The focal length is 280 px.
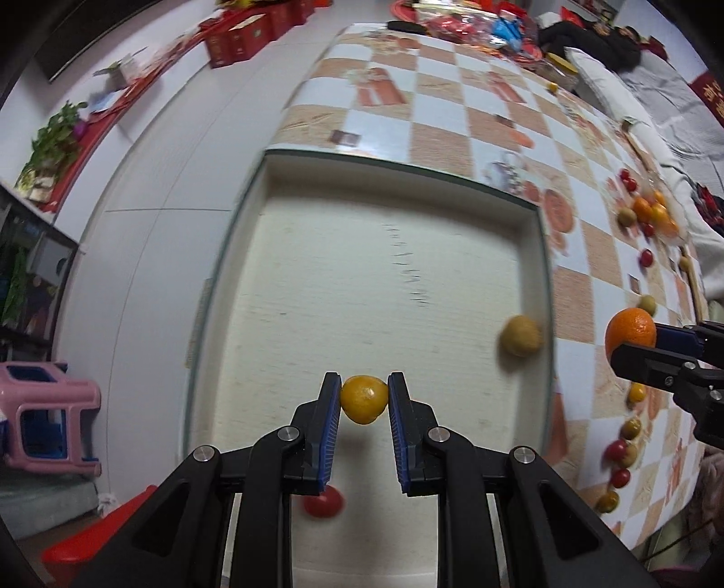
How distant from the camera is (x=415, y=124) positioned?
0.237 m

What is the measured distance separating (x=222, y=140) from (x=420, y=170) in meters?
1.173

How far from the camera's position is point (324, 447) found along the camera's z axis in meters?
0.078

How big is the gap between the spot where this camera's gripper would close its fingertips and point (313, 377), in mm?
46

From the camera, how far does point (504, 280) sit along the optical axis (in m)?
0.192

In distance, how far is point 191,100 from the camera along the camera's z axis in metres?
1.008

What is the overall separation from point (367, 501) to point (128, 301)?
3.427 ft

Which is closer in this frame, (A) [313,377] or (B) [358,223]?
(A) [313,377]

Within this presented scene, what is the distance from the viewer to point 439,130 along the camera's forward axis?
237 mm

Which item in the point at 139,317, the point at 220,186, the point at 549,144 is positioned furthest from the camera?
the point at 220,186

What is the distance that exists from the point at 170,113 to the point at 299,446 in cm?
179.0

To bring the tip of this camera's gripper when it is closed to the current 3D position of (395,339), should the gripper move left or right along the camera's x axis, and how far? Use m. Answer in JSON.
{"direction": "right", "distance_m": 0.020}

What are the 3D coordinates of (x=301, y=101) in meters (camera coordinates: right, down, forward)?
(-0.068, -0.222, 0.232)

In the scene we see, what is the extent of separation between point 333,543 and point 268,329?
5.98 inches

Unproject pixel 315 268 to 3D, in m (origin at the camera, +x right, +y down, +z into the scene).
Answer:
(-0.033, -0.026, 0.182)

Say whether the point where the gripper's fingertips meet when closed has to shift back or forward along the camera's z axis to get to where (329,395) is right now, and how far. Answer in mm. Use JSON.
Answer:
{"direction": "back", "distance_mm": 26}

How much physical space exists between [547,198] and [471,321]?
170mm

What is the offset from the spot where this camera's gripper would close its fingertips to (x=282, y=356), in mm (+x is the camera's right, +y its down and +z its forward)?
(-51, -5, 35)

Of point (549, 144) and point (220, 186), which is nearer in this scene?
point (549, 144)

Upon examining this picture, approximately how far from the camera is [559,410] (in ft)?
0.564

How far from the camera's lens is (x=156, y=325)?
2.390 feet

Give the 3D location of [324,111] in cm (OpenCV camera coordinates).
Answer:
(-4.1, -20.1, 23.0)

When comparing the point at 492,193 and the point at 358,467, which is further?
the point at 492,193

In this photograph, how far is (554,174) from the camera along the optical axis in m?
0.235

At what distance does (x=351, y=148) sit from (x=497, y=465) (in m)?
0.249

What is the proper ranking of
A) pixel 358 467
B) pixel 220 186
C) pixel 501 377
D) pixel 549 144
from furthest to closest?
pixel 220 186
pixel 549 144
pixel 501 377
pixel 358 467

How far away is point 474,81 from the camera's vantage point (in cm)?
27.7
